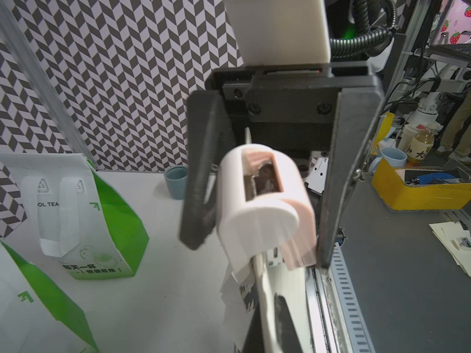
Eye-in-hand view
the green-and-white bag at (88, 227) depth (inches): 14
physical length of the green-and-white bag at (88, 227) (inches): 10
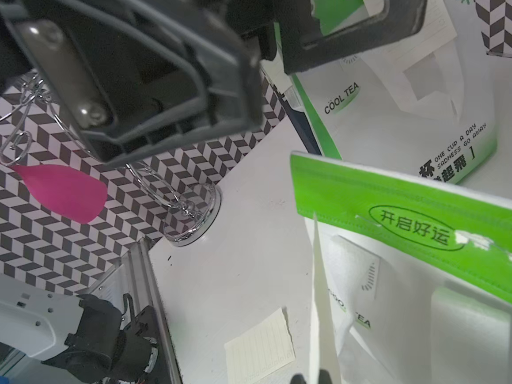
the lined receipt at (258, 352) depth (inches): 16
physical length of the lined receipt at (258, 352) (inches): 4
